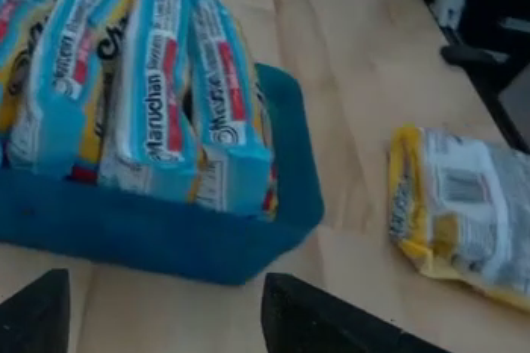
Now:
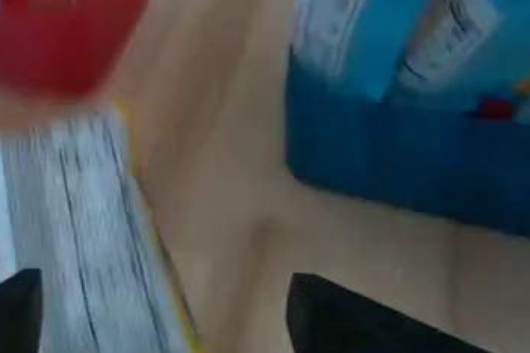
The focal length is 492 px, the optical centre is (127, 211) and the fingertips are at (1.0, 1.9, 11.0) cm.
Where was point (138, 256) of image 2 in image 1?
out of view
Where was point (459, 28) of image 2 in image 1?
[28, 116]
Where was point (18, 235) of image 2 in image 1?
out of view
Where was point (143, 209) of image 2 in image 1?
out of view
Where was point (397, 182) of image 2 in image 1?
[41, 231]
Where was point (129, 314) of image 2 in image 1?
out of view
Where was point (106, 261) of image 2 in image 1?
out of view
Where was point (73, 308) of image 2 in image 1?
out of view
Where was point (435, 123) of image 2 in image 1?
[47, 185]
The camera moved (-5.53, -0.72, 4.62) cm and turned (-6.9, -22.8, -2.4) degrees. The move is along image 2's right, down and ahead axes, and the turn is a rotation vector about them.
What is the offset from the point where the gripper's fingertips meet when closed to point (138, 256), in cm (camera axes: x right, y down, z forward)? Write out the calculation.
Same point in image 1: out of view, so can't triangulate
Depth by eye ≈ 18.7 cm
Right of the camera = (x − centre x) × depth / focal length = (138 − 127) × 18.7 / 492 = 0.4 cm
Down from the camera = (y − centre y) × depth / focal length = (256 − 211) × 18.7 / 492 = 1.7 cm
From the fingertips = (right, down, depth) − fingertips = (0.4, 1.7, 18.7) − (1.0, 1.9, 11.0) = (-0.6, -0.2, 7.7) cm
Between the fingers? no
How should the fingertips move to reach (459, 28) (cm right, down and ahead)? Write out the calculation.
Same point in image 1: (28, 116)
Lens distortion: small
With the camera's turn undone = (28, 116) rotated by (6.9, 22.8, 2.4) degrees = (232, 52)
Disparity in x = 232 − 459 = -227 px
Pixels from centre = 232 − 127 = 105 px
Depth = (focal length × move right − pixels from centre × move ahead) / disparity = (492 × (-5.53) − 105 × 4.62) / (-227) = (-2720.76 − 485.1) / (-227) = -3205.86 / (-227) = 14.1 cm
Right of the camera = (x − centre x) × depth / focal length = (459 − 127) × 14.1 / 492 = 9.5 cm
Down from the camera = (y − centre y) × depth / focal length = (28 − 211) × 14.1 / 492 = -5.2 cm
From the fingertips = (right, down, depth) − fingertips = (9.5, -5.2, 14.1) − (1.0, 1.9, 11.0) = (8.5, -7.1, 3.1) cm
Between the fingers? no
